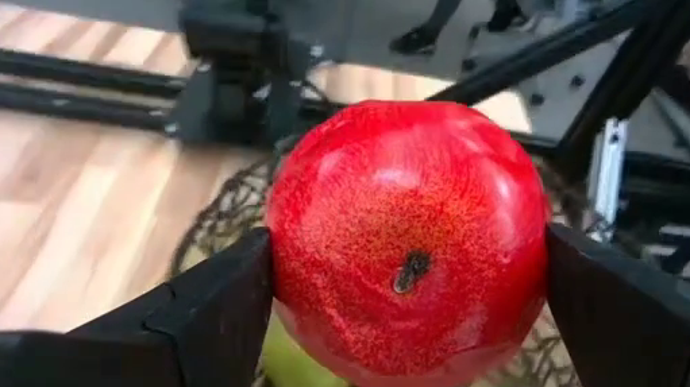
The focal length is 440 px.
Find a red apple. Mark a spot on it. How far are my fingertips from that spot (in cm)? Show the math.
Where the fingertips would meet: pixel (403, 248), depth ≈ 11.0 cm
Red apple: pixel (407, 244), depth ≈ 9.3 cm
Forward = object depth - fingertip depth = 9.3 - 11.0 = -1.7 cm
Right of the fingertips ≈ -0.1 cm
Down from the fingertips ≈ -0.4 cm
Straight-line distance = sqrt(forward^2 + right^2 + down^2) = sqrt((-1.7)^2 + (-0.1)^2 + (-0.4)^2) = 1.7 cm
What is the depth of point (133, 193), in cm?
39.9
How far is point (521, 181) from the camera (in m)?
0.099
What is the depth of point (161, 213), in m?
0.389
